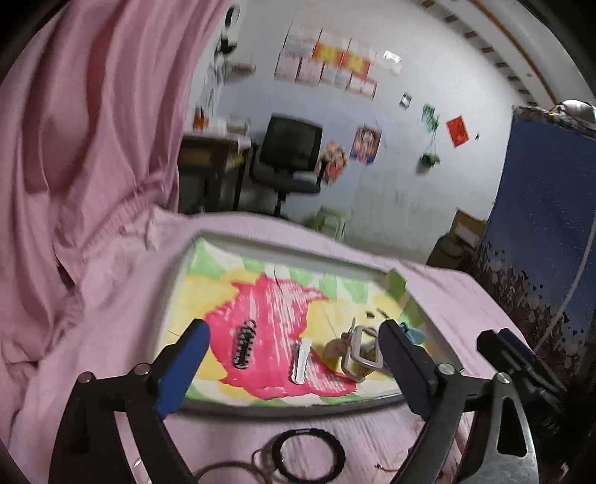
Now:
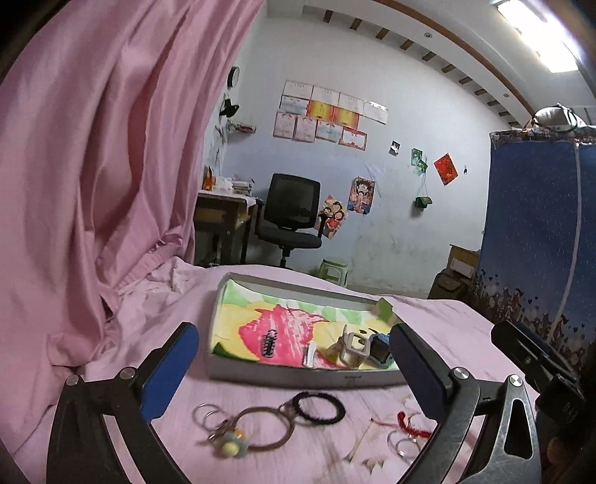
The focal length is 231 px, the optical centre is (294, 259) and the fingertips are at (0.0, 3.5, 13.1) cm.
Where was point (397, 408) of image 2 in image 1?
[409, 439]
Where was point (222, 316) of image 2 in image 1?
[184, 295]
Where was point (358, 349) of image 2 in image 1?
[367, 353]
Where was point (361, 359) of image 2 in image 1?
[369, 370]
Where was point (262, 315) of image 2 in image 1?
[240, 293]
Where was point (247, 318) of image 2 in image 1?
[219, 298]
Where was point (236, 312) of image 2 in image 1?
[204, 287]
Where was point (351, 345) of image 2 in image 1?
[359, 350]
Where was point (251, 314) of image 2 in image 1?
[225, 290]
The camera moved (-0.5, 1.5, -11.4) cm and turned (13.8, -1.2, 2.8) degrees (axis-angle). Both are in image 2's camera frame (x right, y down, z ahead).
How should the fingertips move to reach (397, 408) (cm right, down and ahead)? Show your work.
Same point in image 1: (409, 439)
Lens distortion: too large to triangulate
Depth ≈ 21.4 cm
Right of the camera ≈ 12.5 cm
Down from the camera ≈ 18.0 cm
Offset = (right, down, depth) − fingertips = (12.5, 18.0, 21.4) − (0.0, 3.5, 13.1) = (12.5, 14.5, 8.3) cm
Between the fingers? no
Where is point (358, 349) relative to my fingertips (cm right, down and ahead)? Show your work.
Same point in image 1: (367, 353)
Lens distortion: small
Without the rotation = (367, 353) rotated by (-13.8, 1.2, -2.8) degrees = (390, 423)
Shift in y = 423 − 349 = 74 px
Pixels from centre = 423 − 259 = 164 px
Depth = (focal length × move down − pixels from centre × move ahead) ÷ shift = (231 × 1.5 − 164 × (-11.4)) ÷ 74 = (346.5 − (-1869.6)) ÷ 74 = 2216.1 ÷ 74 = 29.9 cm
Right of the camera ≈ 9.1 cm
Down from the camera ≈ 12.7 cm
Offset = (right, down, depth) − fingertips = (9.1, 12.7, 29.9) − (0.0, 3.5, 13.1) = (9.1, 9.2, 16.8) cm
Between the fingers? no
